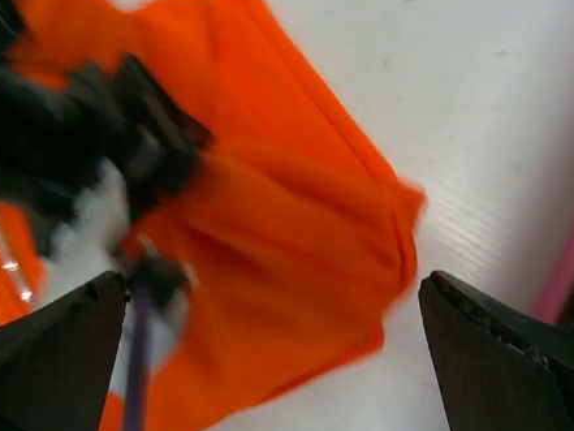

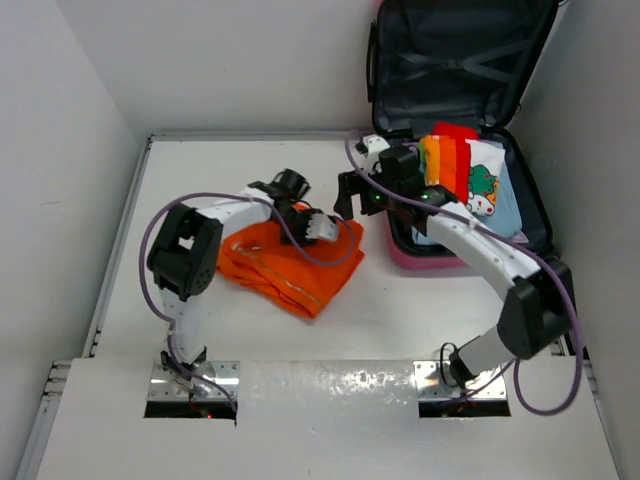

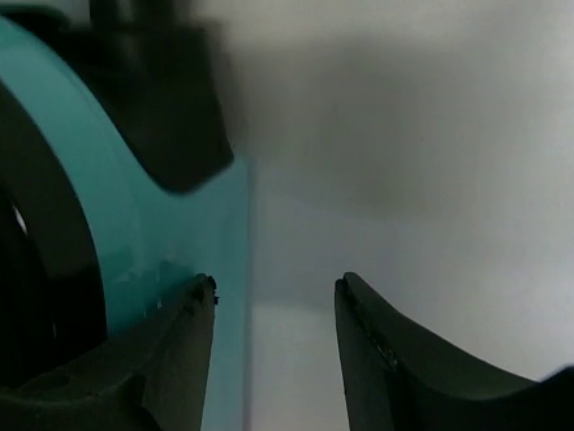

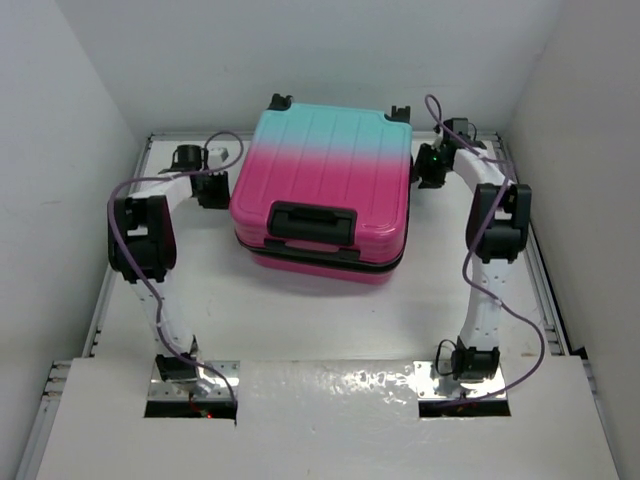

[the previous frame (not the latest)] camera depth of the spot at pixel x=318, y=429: 8.8 in
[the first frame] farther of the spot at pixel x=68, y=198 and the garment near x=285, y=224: The garment near x=285, y=224
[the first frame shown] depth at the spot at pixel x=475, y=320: 4.3 in
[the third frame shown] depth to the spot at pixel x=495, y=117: 6.1 in
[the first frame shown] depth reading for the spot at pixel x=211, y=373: 13.2 in
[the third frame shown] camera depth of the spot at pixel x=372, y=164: 6.8 in
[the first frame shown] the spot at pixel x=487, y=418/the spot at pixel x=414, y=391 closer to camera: The spot at pixel x=487, y=418
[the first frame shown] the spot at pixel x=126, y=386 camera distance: 7.4 in
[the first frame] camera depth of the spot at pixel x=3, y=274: 15.1 in
